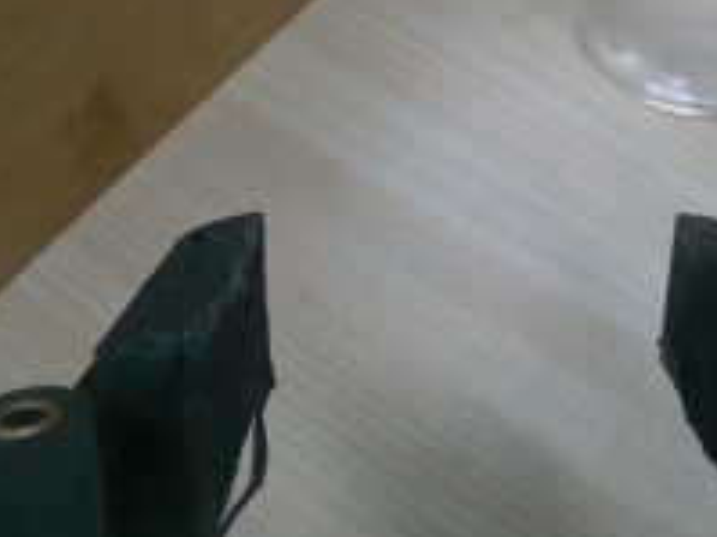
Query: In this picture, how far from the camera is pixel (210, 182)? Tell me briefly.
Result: Close to 0.158 meters.
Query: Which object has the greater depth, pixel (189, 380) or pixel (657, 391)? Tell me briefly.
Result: Pixel (657, 391), by depth.
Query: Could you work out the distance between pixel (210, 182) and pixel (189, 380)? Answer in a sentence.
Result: They're about 0.094 meters apart.
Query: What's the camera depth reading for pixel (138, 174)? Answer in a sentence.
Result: It's roughly 0.159 meters from the lens.
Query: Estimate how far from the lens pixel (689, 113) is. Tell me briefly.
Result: Depth: 0.156 meters.
